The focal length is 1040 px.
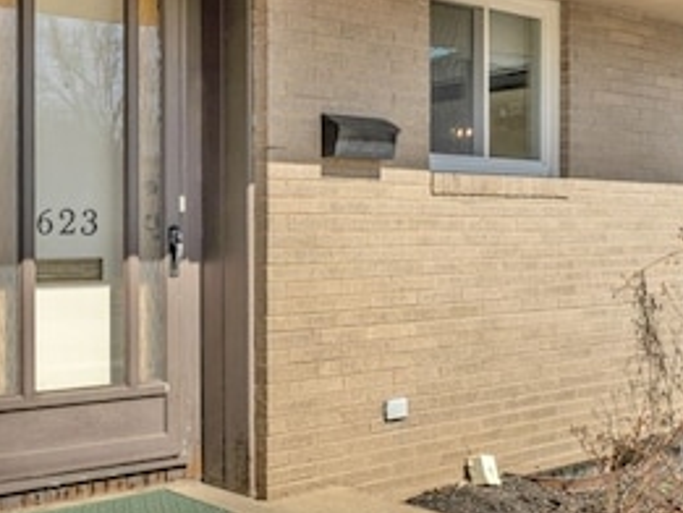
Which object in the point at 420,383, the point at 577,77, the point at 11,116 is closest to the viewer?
the point at 11,116

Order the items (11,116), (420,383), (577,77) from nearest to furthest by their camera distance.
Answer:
1. (11,116)
2. (420,383)
3. (577,77)

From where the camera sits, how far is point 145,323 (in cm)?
469

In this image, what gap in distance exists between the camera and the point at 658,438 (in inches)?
223

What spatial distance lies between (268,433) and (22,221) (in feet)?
4.70

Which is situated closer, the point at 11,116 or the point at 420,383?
the point at 11,116

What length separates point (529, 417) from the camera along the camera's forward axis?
602cm

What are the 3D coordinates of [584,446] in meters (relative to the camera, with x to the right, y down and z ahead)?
(1.37, 1.10, 6.24)

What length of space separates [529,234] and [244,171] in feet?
6.39

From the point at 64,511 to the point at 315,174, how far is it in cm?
189

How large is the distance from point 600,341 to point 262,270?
2657mm

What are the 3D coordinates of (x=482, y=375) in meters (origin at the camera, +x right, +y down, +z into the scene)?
(0.73, 0.64, 5.72)

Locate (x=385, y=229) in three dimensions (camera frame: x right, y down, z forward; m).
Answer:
(0.20, -0.13, 5.20)

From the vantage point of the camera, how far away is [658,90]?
23.4ft

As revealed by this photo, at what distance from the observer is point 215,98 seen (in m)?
4.89

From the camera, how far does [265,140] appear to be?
4.68 meters

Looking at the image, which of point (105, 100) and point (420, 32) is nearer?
point (105, 100)

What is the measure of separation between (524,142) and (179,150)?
8.07 ft

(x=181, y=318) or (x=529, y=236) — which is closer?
(x=181, y=318)

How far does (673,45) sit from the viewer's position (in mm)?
7301

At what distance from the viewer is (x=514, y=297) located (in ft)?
19.4

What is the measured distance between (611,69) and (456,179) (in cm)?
177

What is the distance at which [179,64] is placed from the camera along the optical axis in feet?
15.9
